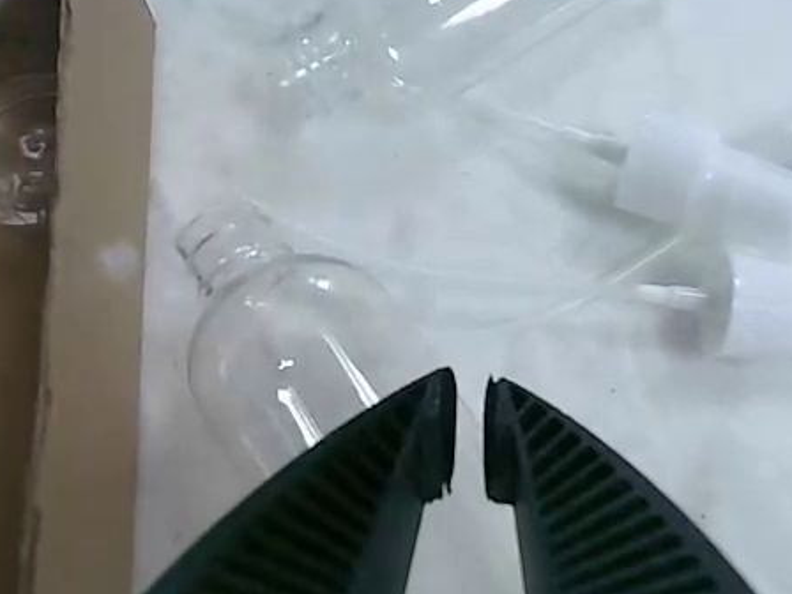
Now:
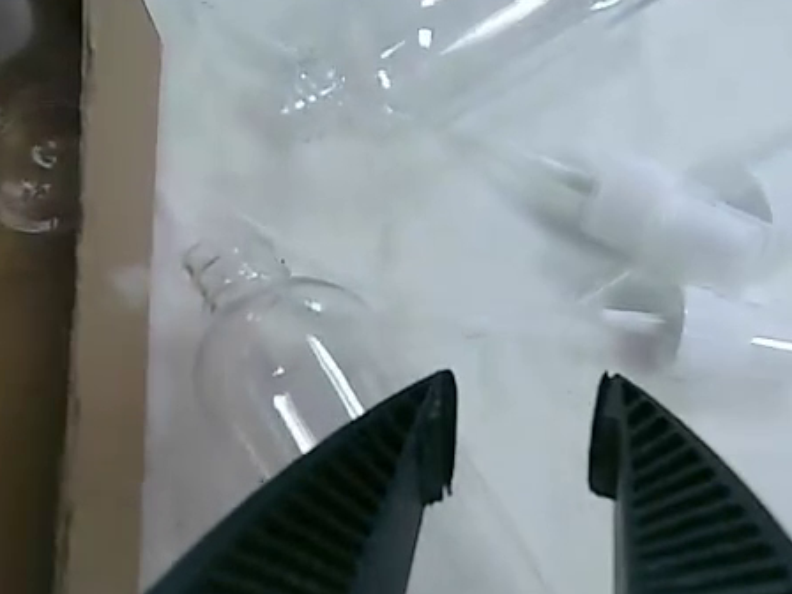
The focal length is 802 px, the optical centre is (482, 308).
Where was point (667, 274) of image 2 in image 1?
[713, 244]
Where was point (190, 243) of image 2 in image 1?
[183, 223]
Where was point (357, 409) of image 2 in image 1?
[373, 400]
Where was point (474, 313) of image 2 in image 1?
[499, 296]
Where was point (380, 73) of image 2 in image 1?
[388, 48]
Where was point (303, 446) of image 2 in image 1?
[309, 442]
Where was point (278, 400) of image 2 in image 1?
[282, 394]
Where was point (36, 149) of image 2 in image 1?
[24, 138]
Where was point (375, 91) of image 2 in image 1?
[383, 62]
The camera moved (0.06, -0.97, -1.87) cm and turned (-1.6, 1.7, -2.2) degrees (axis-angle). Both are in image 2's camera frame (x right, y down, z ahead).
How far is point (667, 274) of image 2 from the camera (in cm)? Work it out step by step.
In image 1: (713, 244)
Lens distortion: small
With the camera's turn undone = (713, 244) rotated by (1.6, -1.7, 2.2) degrees = (691, 230)
Disparity in y = 230 − 274 = -44 px
Pixels from centre = 230 − 308 = -78 px
Depth = (focal length × move down − pixels from centre × move ahead) / disparity = (802 × (-0.97) − (-78) × (-1.87)) / (-44) = (-777.94 − 145.86) / (-44) = -923.8 / (-44) = 21.0 cm
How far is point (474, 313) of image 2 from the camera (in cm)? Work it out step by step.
In image 1: (499, 296)
Lens distortion: small
With the camera's turn undone = (499, 296) rotated by (1.6, -1.7, 2.2) degrees = (476, 274)
Disparity in y = 274 − 313 = -39 px
Pixels from centre = 274 − 308 = -34 px
Depth = (focal length × move down − pixels from centre × move ahead) / disparity = (802 × (-0.97) − (-34) × (-1.87)) / (-39) = (-777.94 − 63.58) / (-39) = -841.52 / (-39) = 21.6 cm
